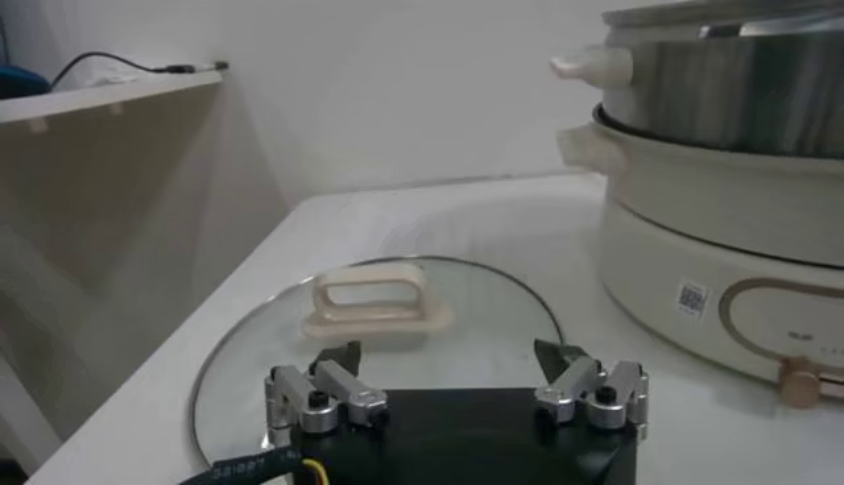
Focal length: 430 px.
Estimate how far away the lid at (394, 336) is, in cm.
33.9
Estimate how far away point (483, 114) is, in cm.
64.1
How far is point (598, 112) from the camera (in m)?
0.338
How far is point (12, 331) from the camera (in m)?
0.905
